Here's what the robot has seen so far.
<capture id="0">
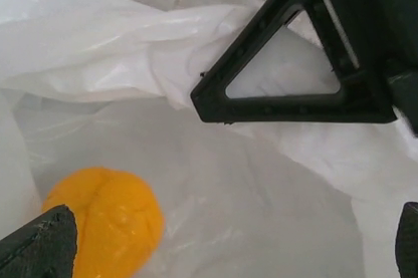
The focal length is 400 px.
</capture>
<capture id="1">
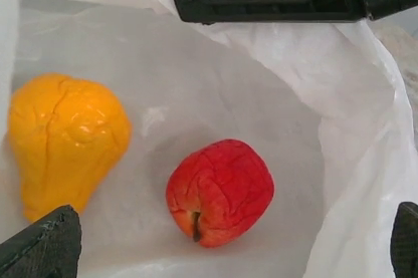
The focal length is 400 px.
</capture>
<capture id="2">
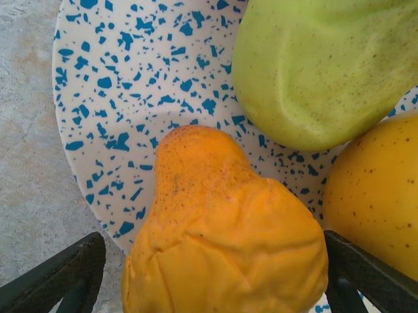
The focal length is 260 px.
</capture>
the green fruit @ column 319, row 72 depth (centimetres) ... 8
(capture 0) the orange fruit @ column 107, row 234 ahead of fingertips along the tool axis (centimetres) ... 8
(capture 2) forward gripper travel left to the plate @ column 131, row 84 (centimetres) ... 6
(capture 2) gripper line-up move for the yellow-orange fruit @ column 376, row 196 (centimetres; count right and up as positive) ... 5, 3
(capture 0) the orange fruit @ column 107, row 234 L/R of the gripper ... left
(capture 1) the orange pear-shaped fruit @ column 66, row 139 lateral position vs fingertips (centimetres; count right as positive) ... -9
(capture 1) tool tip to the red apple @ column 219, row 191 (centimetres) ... 13
